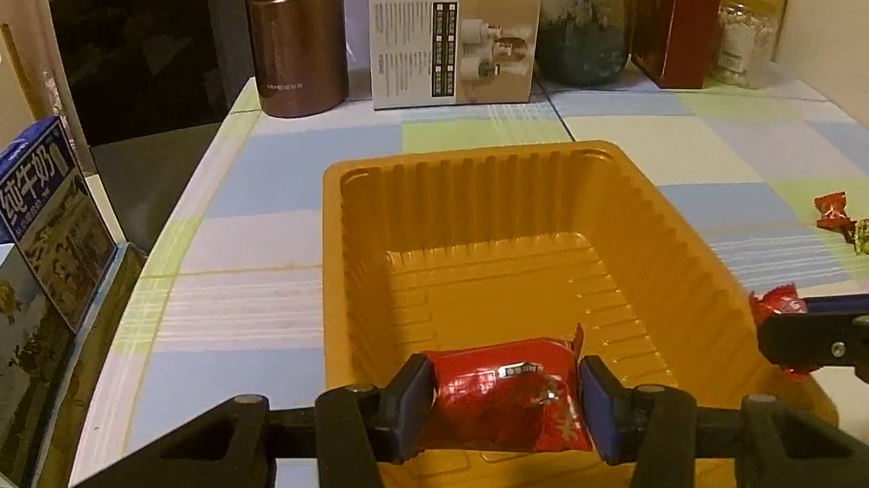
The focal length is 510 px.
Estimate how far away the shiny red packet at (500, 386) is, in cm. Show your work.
Physical size ≈ 3.2 cm
Opposite edges: (497, 345), (506, 451)
Apparent size = √((506 − 497)² + (451 − 345)²) = 106 px
Distance = focal length × physical size ÷ apparent size = 510 × 3.2 ÷ 106 = 15.4 cm
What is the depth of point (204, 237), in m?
0.37
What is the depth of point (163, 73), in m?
0.65
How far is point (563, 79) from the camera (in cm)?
62.1
